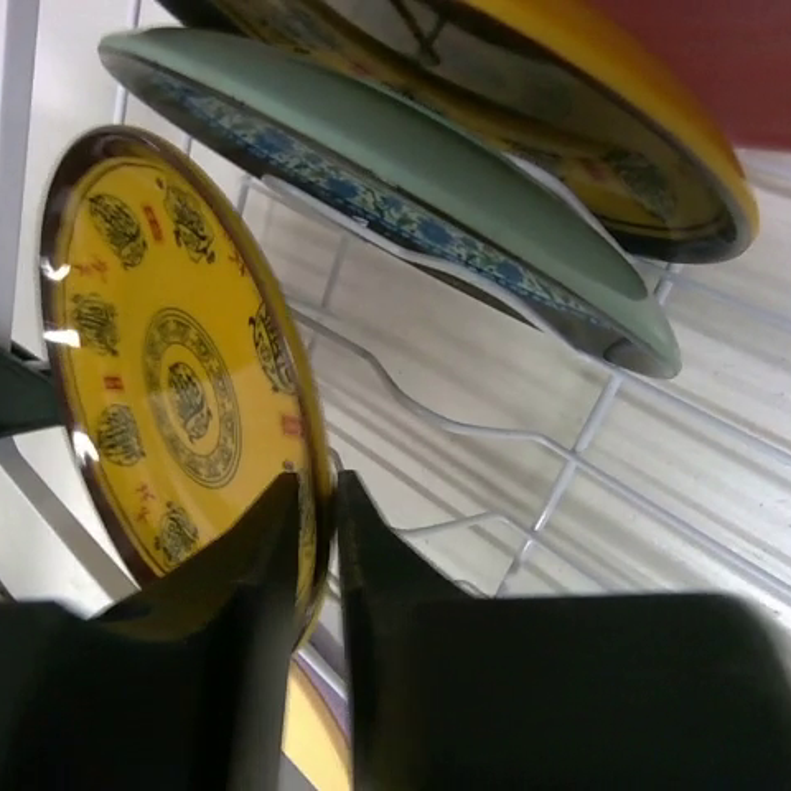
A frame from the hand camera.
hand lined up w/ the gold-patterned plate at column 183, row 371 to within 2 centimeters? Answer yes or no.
no
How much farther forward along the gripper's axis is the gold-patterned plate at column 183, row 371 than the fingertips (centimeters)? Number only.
4.0
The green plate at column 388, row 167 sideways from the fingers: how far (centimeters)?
right by 1.2
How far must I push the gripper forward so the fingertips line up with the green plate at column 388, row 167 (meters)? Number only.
0.006
